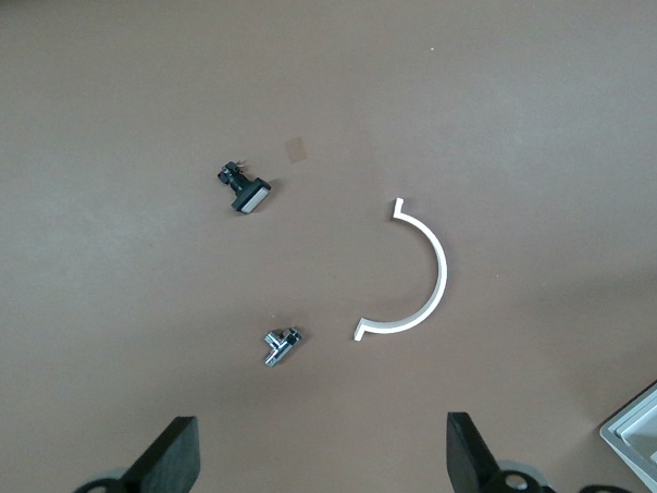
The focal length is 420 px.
The forward distance from the fingertips along the gripper's axis to the white curved strip is 38.5 centimeters.
The off-center distance of the white curved strip from the gripper centerline is 2.9 centimeters right.
